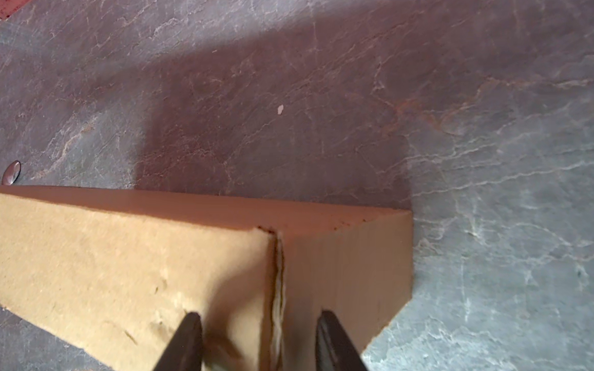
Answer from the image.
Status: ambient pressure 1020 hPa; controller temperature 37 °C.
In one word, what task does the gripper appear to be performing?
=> Grasping
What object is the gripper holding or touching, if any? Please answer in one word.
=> Box
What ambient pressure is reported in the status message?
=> 1020 hPa
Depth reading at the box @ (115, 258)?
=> 123 millimeters
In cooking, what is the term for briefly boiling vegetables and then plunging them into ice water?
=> Blanching
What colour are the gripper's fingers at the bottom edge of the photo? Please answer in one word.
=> Black
